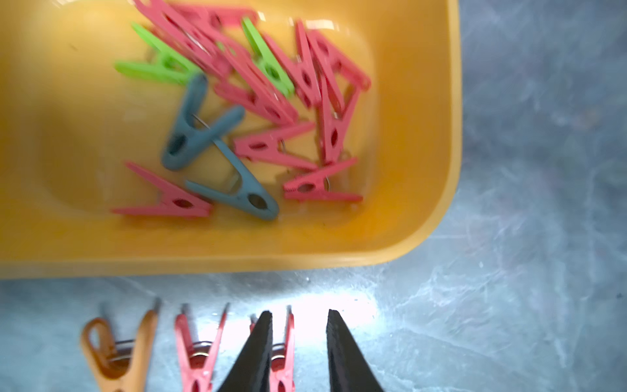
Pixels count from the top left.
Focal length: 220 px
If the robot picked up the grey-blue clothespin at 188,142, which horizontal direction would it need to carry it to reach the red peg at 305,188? right
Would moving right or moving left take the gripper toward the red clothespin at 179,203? left
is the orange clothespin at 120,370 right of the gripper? no
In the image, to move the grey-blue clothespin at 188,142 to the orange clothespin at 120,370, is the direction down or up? down
